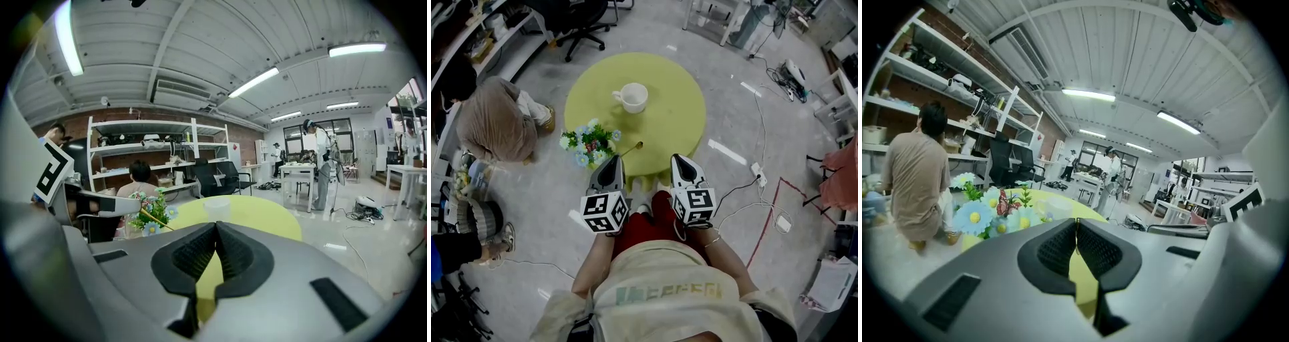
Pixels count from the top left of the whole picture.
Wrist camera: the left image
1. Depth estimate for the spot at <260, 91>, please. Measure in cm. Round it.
Approx. 264 cm
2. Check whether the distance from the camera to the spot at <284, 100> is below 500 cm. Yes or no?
Yes
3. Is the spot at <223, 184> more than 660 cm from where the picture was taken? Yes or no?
No
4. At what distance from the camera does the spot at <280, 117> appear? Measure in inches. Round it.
Approx. 151 in
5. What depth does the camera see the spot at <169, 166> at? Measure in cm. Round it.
Approx. 203 cm
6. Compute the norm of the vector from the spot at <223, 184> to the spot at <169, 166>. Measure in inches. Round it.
Approx. 58 in
